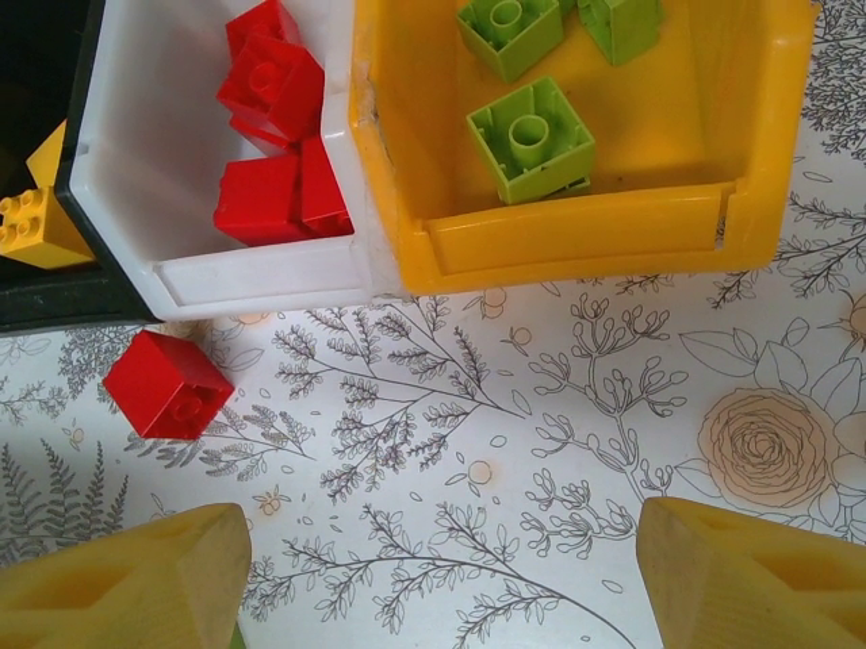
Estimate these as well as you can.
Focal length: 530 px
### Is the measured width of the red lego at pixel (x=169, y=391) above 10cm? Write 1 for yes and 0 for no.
0

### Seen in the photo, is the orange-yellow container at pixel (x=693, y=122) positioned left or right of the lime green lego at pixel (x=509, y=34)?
right

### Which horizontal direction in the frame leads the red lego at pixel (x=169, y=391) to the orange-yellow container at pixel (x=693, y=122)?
right

